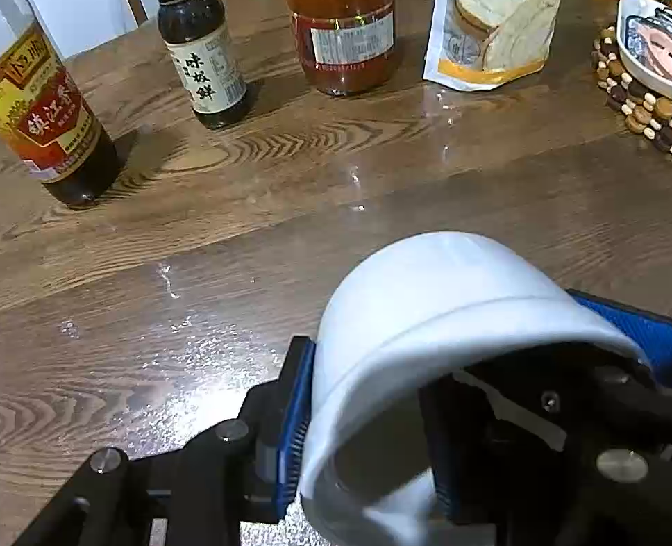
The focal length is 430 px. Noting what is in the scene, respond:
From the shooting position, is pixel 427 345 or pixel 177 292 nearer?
pixel 427 345

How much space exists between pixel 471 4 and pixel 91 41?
52.61 inches

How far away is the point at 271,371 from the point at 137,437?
87 millimetres

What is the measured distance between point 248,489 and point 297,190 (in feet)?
0.699

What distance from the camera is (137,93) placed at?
34.0cm

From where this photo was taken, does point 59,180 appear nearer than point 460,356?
No

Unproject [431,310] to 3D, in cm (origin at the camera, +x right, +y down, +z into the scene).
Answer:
(1.8, 0.7, 8.0)

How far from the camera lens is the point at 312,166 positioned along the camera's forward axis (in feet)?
0.890

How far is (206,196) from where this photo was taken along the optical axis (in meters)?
0.271

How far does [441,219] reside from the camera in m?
0.243

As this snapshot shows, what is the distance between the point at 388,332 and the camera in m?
0.080

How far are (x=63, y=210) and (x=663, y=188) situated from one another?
45.2cm

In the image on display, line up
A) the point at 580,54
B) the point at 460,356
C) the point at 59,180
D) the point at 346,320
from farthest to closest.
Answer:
1. the point at 580,54
2. the point at 59,180
3. the point at 346,320
4. the point at 460,356

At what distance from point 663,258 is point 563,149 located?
0.103m

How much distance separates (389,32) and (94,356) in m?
0.285

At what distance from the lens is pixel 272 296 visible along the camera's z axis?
233 millimetres

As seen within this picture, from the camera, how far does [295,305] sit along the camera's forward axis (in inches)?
9.03

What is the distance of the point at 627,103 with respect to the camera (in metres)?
0.257

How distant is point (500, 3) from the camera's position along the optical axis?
8.56 inches

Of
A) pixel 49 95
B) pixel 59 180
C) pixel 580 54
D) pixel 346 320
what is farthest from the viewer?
pixel 580 54

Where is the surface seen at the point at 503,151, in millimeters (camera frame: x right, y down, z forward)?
(112, -81, 261)

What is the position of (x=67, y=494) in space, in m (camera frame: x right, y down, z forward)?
(-0.050, 0.041, 0.059)

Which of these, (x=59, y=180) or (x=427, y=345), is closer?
(x=427, y=345)
